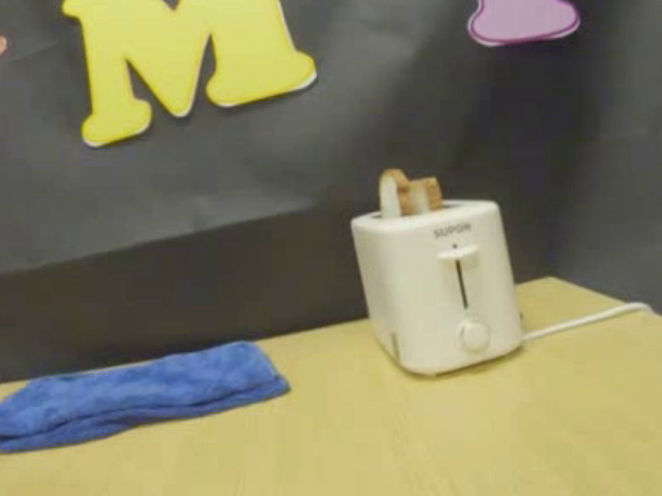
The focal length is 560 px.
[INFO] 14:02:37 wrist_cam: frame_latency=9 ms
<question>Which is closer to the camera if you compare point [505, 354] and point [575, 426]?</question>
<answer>point [575, 426]</answer>
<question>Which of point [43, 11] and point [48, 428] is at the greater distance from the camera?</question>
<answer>point [43, 11]</answer>
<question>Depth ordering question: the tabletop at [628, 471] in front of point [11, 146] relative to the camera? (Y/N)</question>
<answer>Y</answer>
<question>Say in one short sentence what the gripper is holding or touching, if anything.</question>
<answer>No gripper is visible in the photo, and nothing is seen being held or touched.</answer>
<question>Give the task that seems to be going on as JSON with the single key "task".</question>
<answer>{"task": "possibly toasting bread or taking it out of the toaster"}</answer>
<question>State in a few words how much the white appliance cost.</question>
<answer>Can't tell from the photo.</answer>
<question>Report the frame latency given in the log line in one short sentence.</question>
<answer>The frame latency is 9 ms.</answer>
